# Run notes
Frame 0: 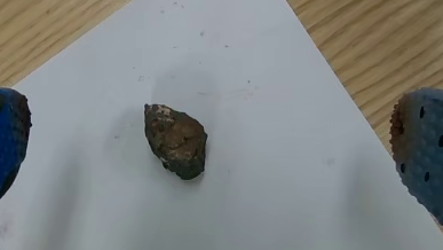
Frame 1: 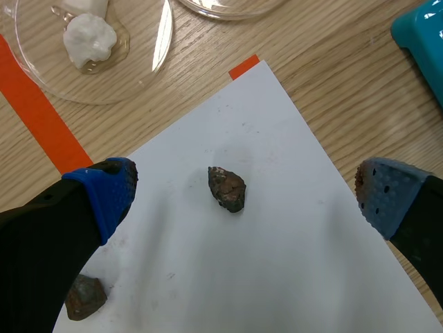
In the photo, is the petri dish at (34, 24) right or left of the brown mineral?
left
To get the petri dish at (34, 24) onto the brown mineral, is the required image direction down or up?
down
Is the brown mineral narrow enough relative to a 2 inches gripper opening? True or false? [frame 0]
true
